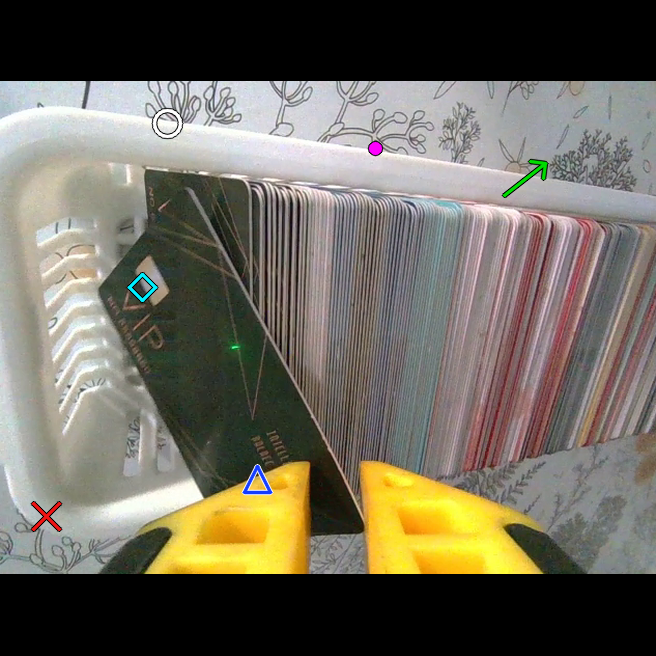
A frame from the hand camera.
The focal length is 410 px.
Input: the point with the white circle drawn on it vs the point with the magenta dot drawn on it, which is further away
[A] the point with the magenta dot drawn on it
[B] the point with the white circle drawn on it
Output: A
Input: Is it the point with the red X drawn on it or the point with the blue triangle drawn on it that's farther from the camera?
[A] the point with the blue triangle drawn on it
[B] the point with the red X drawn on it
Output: B
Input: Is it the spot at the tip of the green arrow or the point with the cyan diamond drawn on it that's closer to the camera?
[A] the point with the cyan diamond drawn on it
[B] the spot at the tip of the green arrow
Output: A
